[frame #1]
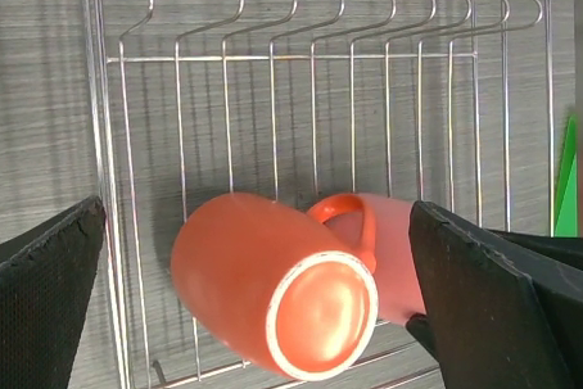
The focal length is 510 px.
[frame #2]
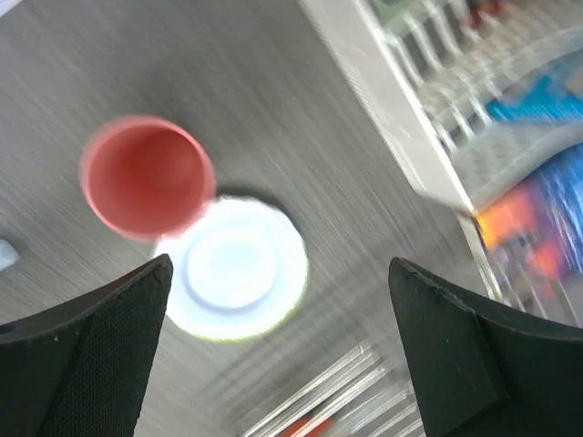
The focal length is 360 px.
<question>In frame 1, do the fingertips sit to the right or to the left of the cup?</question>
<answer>left</answer>
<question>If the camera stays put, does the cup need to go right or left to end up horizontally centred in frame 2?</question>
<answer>right</answer>
